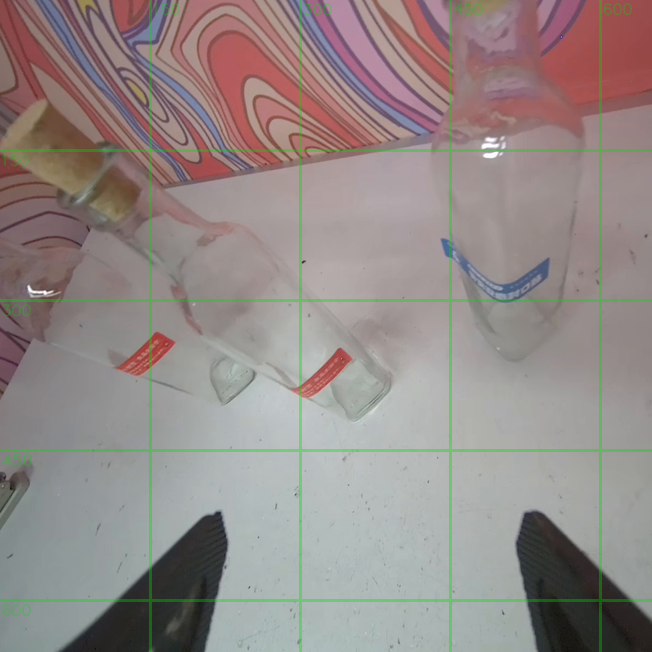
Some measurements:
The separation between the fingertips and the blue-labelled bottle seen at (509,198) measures 137 mm.
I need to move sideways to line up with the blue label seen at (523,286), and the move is 84 mm right.
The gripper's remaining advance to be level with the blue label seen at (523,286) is 135 mm.
